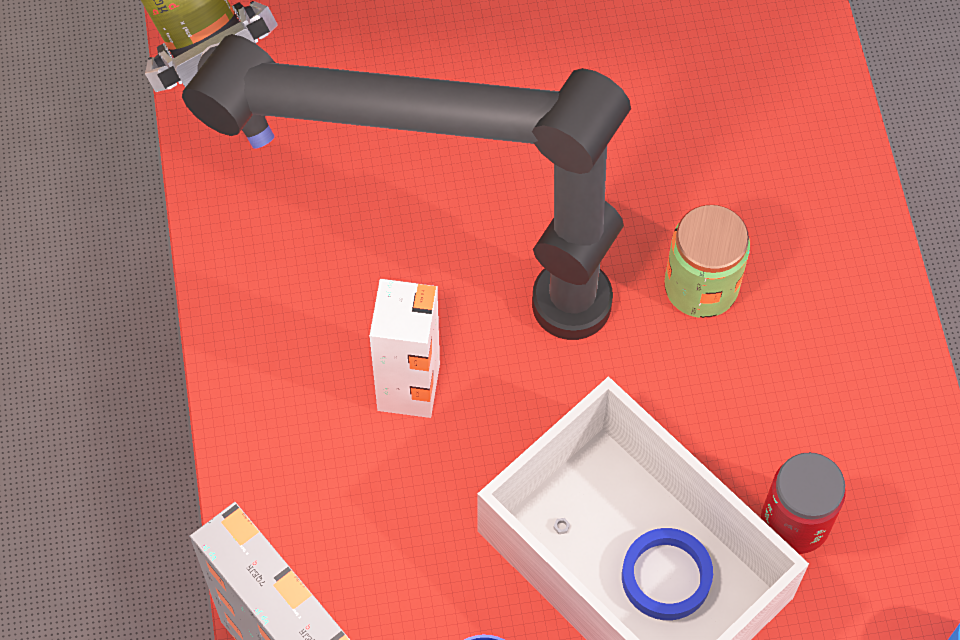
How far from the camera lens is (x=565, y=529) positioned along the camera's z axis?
232.7 centimetres

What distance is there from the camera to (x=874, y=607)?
90.58 inches

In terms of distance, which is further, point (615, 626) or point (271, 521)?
point (271, 521)

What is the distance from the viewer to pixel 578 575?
2.312 metres

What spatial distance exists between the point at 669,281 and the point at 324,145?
46.5 cm

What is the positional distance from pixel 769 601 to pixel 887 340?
1.369ft

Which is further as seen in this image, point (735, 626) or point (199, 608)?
point (199, 608)

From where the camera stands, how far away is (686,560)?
7.613 feet

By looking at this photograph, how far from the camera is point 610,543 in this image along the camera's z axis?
2.329 meters

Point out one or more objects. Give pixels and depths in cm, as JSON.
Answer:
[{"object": "box", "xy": [405, 347], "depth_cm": 222.7}]

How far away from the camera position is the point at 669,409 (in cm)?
240.2

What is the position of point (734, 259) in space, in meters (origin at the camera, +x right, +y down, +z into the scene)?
(0.288, -0.068, 2.340)

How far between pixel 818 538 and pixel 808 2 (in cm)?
74.2

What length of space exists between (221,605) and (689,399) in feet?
1.972

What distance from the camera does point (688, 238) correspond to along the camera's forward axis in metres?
2.351

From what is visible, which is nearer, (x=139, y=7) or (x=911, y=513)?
(x=911, y=513)

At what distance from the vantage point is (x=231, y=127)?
2.153 metres

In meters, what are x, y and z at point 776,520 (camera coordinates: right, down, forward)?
(0.325, 0.220, 2.269)
